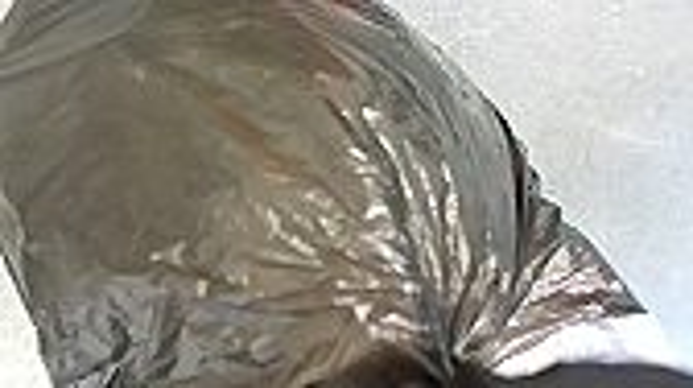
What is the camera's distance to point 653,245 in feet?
2.281

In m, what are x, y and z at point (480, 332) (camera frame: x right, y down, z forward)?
(0.042, 0.044, 0.118)

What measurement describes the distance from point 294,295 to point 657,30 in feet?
2.829

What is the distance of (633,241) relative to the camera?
670 mm

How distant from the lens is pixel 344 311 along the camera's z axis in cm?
11.1

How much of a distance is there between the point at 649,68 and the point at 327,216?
810mm

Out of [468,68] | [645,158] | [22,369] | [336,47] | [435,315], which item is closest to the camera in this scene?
[435,315]

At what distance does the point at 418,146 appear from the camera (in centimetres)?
12.2

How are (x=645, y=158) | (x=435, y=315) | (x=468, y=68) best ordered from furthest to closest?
(x=645, y=158) > (x=468, y=68) > (x=435, y=315)

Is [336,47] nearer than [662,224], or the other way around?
[336,47]

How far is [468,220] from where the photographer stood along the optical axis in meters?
0.120

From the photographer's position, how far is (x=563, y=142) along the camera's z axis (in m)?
0.587

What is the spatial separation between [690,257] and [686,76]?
355mm

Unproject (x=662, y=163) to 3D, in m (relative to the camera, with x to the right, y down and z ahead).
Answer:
(0.588, -0.058, 0.696)

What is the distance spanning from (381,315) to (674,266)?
88.3cm

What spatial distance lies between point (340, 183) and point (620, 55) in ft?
2.406

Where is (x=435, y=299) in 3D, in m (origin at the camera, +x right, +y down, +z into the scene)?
(0.027, 0.032, 0.113)

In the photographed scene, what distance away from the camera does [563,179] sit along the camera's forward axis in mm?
590

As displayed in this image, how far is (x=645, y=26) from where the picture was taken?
656 mm

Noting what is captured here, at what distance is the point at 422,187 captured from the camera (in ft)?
0.390

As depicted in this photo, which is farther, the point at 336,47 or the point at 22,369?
the point at 22,369

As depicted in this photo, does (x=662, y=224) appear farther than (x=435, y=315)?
Yes
